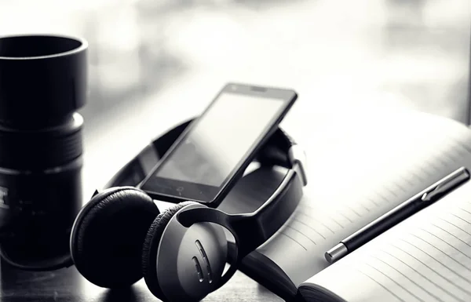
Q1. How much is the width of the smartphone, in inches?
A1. Something like 2.3 in.

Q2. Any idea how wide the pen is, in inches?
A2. It's about 0.4 in across.

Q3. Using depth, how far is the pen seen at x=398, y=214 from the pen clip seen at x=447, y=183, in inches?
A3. It comes to 2.4 in.

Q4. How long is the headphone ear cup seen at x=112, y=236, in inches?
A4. 2.9 in, roughly.

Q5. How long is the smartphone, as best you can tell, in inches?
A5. Approximately 5.6 in.

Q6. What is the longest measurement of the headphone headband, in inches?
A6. My estimate is 7.0 in.

